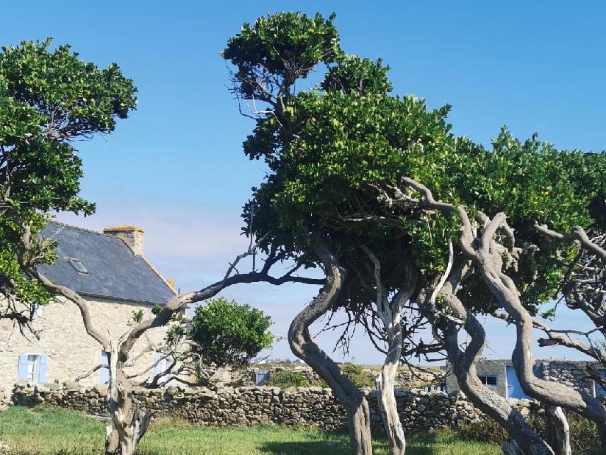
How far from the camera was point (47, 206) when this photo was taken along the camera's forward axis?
10.6m

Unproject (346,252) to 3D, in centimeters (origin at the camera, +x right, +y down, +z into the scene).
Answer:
(75, 46, 1103)

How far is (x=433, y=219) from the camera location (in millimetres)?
9835

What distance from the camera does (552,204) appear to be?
10.9 m

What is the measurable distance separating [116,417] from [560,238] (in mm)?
7721

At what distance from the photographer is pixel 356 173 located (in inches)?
380

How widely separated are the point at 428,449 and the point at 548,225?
6910mm

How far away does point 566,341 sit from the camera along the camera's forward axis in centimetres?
1142

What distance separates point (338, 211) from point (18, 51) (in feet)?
19.7

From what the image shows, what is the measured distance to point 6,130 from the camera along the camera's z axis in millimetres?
9295

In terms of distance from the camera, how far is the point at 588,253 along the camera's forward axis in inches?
508

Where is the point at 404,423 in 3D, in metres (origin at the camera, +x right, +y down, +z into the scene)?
(3.05, 5.88, 18.55)

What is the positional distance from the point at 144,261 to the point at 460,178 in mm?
25534

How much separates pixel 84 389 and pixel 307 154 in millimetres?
16175

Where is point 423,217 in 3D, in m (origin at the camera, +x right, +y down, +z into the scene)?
(1.82, -0.14, 9.66)

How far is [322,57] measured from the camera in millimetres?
11787

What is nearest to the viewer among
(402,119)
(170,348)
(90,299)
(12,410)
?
(402,119)

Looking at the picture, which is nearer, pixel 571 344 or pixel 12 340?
pixel 571 344

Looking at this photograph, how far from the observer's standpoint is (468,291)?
463 inches

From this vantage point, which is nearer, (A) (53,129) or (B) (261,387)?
(A) (53,129)

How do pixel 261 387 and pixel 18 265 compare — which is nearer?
pixel 18 265

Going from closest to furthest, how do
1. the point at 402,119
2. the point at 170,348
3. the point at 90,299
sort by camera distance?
the point at 402,119 → the point at 170,348 → the point at 90,299

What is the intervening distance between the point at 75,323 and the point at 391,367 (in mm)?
20395
